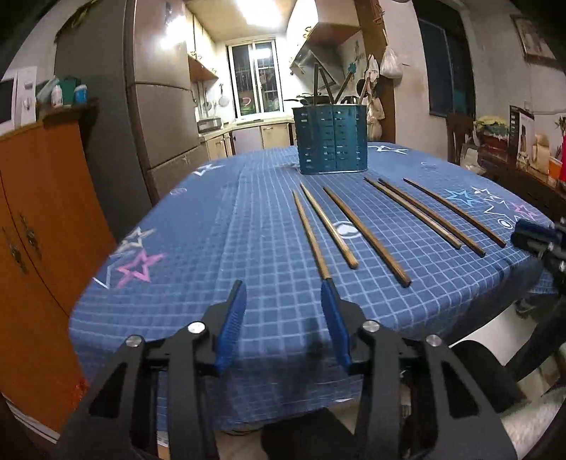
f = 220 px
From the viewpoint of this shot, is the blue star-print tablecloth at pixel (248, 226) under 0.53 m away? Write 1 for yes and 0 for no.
1
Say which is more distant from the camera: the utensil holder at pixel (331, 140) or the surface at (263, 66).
The surface at (263, 66) is more distant.
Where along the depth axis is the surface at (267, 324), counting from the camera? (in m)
It's about 0.138 m away.
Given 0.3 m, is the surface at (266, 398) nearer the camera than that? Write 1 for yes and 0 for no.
1
